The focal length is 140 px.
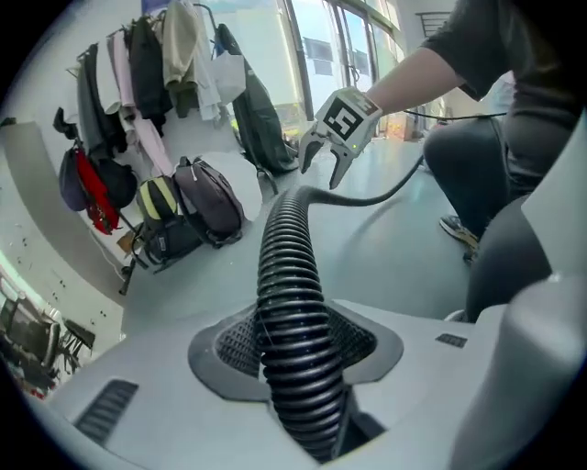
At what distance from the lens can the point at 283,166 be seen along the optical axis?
3.728 feet

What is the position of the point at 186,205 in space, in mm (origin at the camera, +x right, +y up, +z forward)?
(-506, 130, 553)

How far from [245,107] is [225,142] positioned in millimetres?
328

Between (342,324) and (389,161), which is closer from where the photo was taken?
(342,324)

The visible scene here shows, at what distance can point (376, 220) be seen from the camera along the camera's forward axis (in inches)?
23.60

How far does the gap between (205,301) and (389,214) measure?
35.49 inches

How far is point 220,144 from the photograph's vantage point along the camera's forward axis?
2.980 feet

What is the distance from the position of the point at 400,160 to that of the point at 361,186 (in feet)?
2.88

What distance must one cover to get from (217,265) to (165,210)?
394mm

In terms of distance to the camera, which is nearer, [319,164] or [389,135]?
[319,164]

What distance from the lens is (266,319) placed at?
0.290 ft

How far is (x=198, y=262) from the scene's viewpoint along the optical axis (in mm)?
598

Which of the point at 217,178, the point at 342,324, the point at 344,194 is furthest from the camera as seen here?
the point at 344,194

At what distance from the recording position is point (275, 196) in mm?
930

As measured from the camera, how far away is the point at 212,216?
0.60 m

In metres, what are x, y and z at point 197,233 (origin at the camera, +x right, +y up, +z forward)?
(-0.468, -0.004, 0.595)

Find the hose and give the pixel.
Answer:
(289, 275)

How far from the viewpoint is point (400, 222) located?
561 mm
